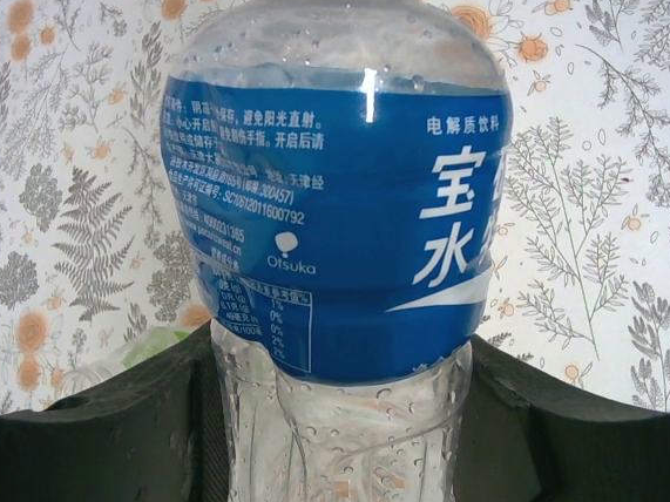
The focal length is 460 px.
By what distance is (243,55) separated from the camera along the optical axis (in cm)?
6.7

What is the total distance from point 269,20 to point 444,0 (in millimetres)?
355

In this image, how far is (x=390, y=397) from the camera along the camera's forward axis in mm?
80

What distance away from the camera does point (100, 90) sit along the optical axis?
47.0 cm

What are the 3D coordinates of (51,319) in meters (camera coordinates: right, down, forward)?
(-0.280, 0.068, 0.448)

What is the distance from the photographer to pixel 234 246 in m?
0.072

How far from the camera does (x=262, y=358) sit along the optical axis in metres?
0.084

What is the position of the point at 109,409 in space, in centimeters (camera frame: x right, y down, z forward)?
(-3.4, 2.4, 6.9)

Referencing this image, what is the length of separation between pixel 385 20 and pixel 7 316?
21.08 inches

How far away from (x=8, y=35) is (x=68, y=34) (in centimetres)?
9.1

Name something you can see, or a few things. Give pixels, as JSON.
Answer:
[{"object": "squashy-looking blue-labelled clear plastic bottle", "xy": [338, 199]}]

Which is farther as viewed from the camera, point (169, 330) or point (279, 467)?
point (169, 330)

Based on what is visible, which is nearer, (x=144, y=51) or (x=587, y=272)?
(x=587, y=272)

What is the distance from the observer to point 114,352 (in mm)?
420

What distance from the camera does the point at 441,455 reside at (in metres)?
0.094

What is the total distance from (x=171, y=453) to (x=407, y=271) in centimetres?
5.5

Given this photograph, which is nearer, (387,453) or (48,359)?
(387,453)

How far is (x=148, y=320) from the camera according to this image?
41.3cm
